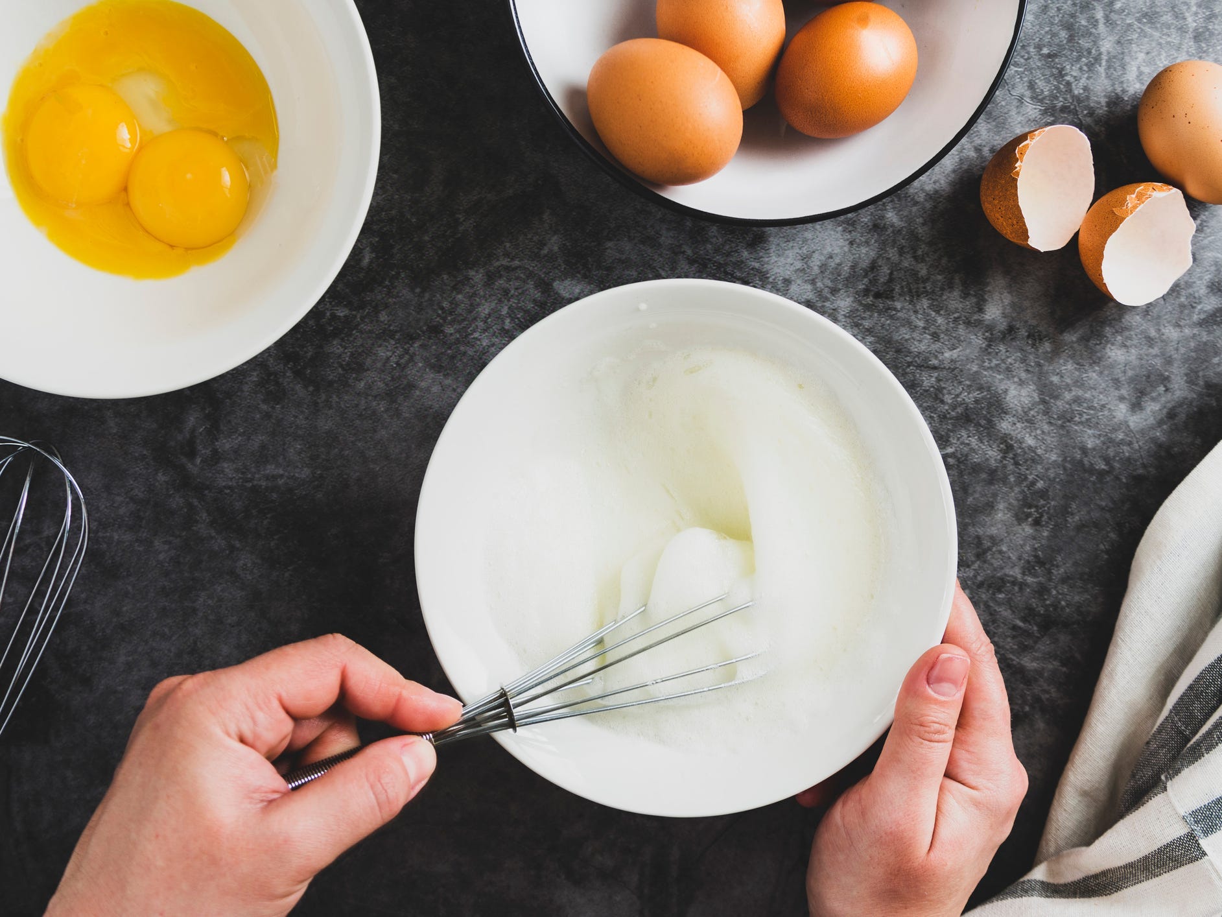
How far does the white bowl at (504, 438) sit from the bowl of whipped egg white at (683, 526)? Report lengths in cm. distance from the bowl of whipped egg white at (683, 526) to the white bowl at (504, 438) is roughly 7.3 centimetres
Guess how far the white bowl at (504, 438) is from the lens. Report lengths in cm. Measured from the camera, the white bowl at (504, 438) is 36.0 centimetres away.
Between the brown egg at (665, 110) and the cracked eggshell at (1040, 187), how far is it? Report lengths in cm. The brown egg at (665, 110) lies at a distance from the cracked eggshell at (1040, 187) of about 15.0 centimetres.
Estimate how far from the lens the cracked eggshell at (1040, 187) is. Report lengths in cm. The depth of the cracked eggshell at (1040, 187) is 38.0 centimetres.
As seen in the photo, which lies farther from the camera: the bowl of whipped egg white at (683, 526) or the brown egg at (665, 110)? Of the bowl of whipped egg white at (683, 526) and the brown egg at (665, 110), the more distant from the viewpoint is the bowl of whipped egg white.
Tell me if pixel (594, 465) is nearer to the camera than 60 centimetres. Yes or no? Yes
